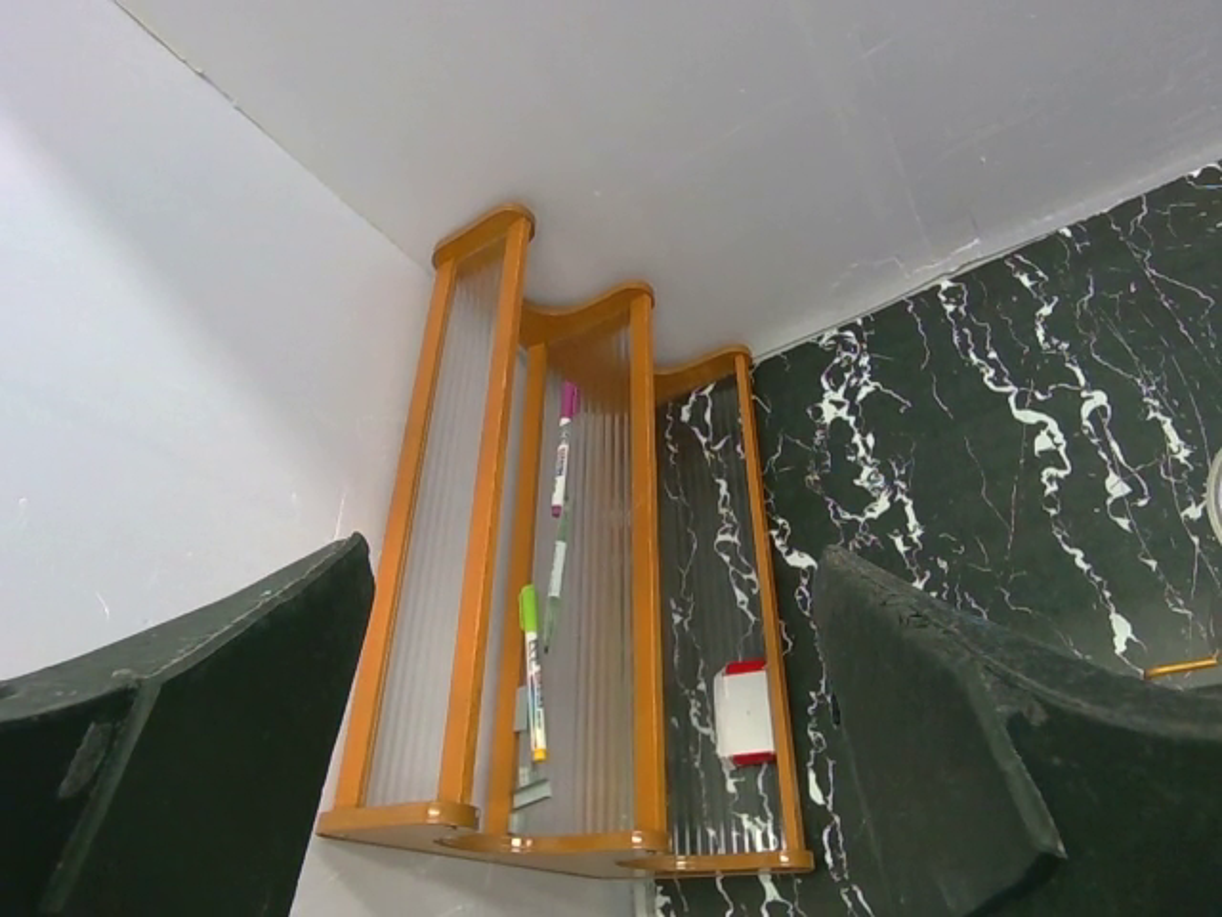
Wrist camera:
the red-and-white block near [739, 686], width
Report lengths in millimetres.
About 46 mm across.
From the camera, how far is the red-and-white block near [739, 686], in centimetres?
Roughly 61.7 cm.
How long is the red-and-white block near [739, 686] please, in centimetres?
around 8.0 cm
